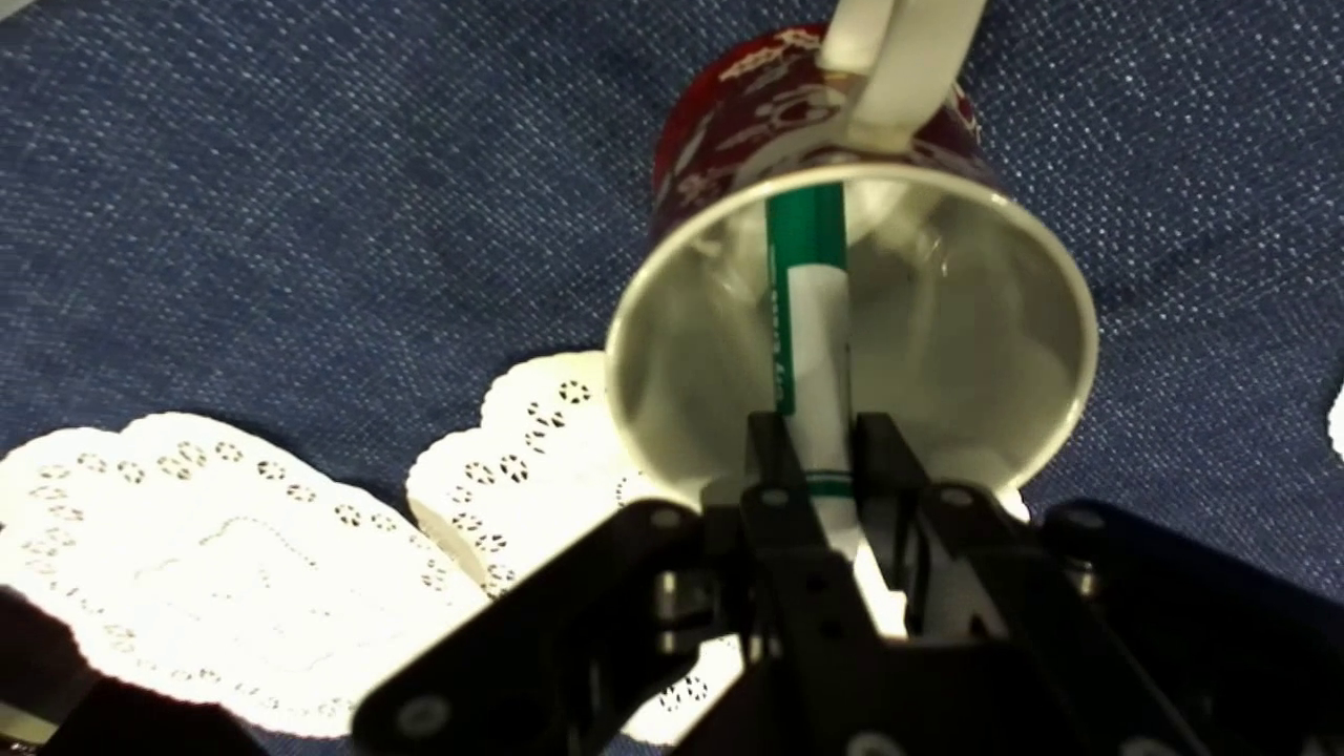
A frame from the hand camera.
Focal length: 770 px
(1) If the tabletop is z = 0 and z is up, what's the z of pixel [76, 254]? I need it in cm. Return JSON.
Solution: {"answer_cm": 0.0}
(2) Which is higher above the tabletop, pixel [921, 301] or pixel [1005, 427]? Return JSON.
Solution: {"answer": "pixel [1005, 427]"}
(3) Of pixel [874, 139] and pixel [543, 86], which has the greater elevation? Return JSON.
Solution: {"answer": "pixel [874, 139]"}
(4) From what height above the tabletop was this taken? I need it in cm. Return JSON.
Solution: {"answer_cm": 20.5}
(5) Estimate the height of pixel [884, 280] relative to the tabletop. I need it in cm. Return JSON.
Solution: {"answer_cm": 2.8}
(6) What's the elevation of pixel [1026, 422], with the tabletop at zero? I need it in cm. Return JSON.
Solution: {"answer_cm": 8.2}
